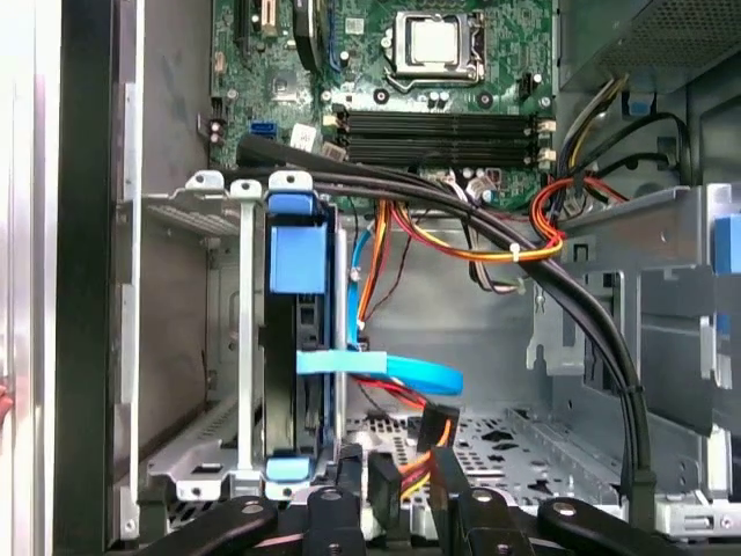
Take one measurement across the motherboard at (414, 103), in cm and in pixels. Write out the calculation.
Actual size ~ 24.0 cm
Opposite edges: (212, 102), (550, 105)
Apparent size = sqrt((550 - 212)**2 + (105 - 102)**2) = 338 px
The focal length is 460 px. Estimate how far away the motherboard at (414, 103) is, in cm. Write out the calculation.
Distance = focal length * actual size / apparent size = 460 * 24.0 / 338 = 32.7 cm
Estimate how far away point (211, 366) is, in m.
0.331
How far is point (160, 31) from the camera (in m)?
0.237
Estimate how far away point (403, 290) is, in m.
0.342
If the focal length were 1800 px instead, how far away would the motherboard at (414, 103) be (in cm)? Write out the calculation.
Distance = focal length * actual size / apparent size = 1800 * 24.0 / 338 = 127.8 cm
